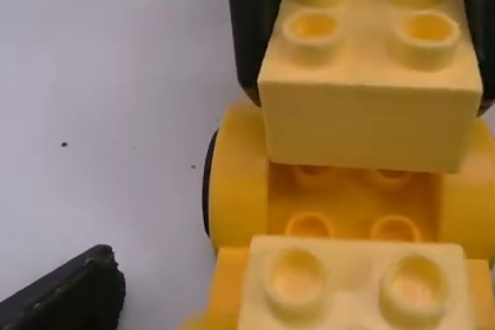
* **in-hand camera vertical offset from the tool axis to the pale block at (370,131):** Up: 4 centimeters.
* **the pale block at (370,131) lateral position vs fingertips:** Right: 1 centimeter.
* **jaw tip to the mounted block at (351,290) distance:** 3 centimeters.
